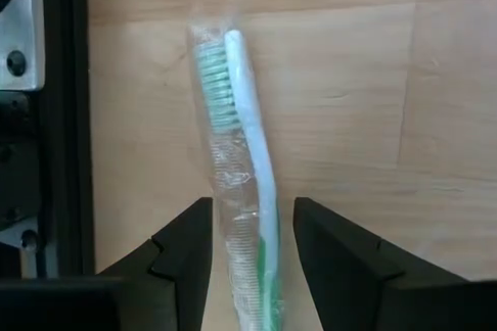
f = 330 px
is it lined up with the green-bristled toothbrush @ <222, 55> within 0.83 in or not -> no
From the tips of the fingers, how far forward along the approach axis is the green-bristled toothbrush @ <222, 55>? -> 2.1 cm
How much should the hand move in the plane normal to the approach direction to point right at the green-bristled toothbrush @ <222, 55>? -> 1.0 cm to the left, 4.7 cm up
